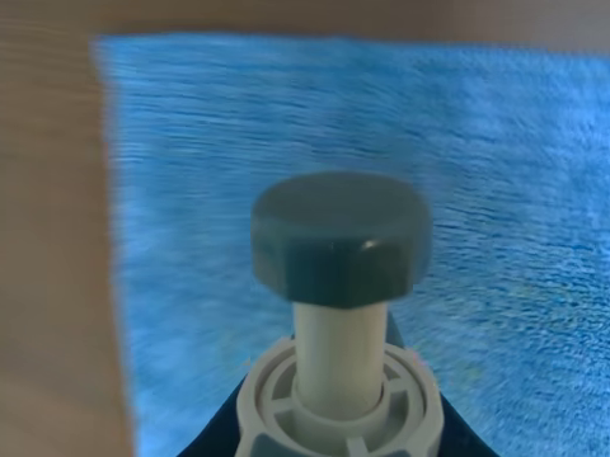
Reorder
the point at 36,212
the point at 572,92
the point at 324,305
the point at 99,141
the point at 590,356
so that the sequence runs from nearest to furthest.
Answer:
1. the point at 324,305
2. the point at 572,92
3. the point at 590,356
4. the point at 99,141
5. the point at 36,212

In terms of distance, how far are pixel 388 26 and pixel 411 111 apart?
3.3cm

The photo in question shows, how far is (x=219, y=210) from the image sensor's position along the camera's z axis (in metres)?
0.20

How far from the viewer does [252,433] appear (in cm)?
6.8

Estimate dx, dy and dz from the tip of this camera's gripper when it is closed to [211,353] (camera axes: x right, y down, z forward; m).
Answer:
(-0.055, 0.032, 0.130)

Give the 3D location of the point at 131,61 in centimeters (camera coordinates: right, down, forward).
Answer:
(-8.1, -7.9, 19.7)

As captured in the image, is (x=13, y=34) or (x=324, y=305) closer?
(x=324, y=305)

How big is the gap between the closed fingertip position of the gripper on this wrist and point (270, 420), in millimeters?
27

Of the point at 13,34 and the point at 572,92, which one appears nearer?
the point at 572,92

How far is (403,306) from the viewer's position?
18.2 cm

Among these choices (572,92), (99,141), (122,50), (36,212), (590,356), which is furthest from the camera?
(36,212)

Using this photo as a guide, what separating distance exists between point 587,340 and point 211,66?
194 millimetres

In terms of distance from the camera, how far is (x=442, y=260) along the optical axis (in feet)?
0.56

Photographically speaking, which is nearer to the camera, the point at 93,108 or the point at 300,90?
the point at 300,90

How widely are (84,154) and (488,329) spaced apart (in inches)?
8.58

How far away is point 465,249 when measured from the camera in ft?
0.54

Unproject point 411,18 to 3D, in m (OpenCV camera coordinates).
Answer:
(0.040, -0.079, 0.153)

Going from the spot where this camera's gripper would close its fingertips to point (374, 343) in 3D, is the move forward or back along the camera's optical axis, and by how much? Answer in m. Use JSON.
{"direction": "back", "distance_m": 0.027}

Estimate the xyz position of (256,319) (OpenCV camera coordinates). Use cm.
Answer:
(-2.4, 4.6, 21.0)

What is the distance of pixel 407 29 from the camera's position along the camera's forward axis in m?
0.15

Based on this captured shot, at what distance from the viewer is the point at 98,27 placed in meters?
0.20

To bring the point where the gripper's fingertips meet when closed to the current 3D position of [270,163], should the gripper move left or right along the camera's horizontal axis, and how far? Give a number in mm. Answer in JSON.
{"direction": "left", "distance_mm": 20}

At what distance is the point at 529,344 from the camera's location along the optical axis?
0.547ft

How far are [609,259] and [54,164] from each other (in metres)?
0.27

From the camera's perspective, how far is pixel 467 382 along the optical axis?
0.18 m

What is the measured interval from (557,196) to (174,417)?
23.5 cm

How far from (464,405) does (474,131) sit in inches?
4.79
